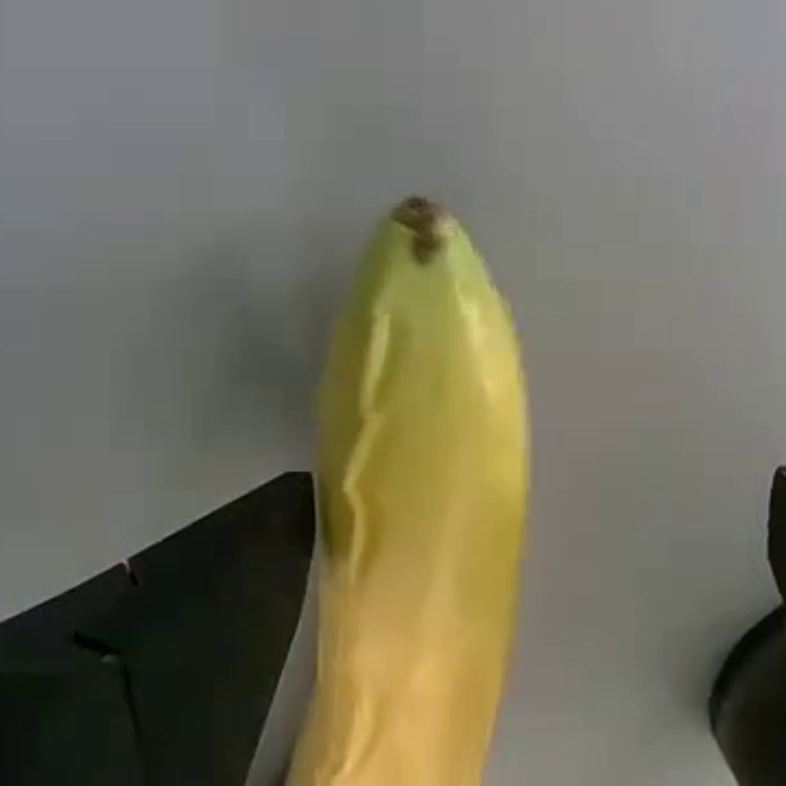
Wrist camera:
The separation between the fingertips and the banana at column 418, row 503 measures 2.4 centimeters.
